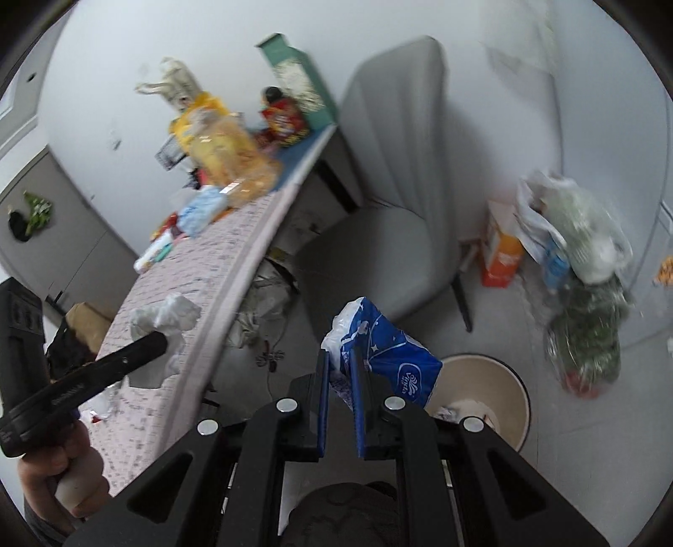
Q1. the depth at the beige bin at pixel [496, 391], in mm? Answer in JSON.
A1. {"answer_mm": 417}

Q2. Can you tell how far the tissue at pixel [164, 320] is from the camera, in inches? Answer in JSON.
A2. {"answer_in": 6.0}

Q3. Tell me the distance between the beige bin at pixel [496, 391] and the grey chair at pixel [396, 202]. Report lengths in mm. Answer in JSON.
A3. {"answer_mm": 593}

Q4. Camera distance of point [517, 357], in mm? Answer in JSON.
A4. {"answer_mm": 698}

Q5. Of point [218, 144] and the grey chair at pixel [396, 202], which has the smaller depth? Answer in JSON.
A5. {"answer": "point [218, 144]"}

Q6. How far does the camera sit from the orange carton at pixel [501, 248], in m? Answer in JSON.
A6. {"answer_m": 0.731}

